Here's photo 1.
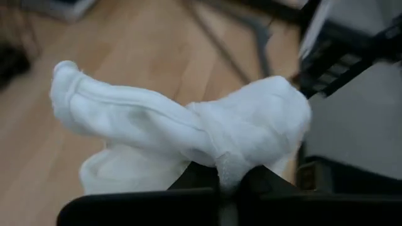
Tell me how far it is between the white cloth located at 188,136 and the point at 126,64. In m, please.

About 0.324 m

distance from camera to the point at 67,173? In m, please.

About 0.264 m

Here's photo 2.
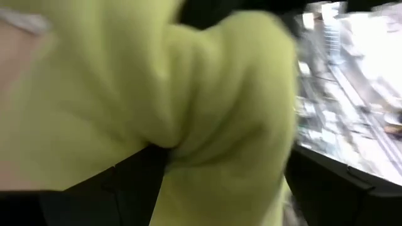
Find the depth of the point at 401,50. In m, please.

About 2.241 m

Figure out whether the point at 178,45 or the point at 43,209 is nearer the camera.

The point at 43,209

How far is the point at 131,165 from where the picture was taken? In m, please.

About 0.074 m

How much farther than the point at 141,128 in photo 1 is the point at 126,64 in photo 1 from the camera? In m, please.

About 0.267 m

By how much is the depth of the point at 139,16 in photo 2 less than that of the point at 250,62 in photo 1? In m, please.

0.367 m

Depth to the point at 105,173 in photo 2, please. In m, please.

About 0.068 m

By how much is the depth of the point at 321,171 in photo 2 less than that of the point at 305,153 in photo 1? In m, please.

0.284 m

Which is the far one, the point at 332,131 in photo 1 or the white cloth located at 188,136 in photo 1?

The point at 332,131 in photo 1

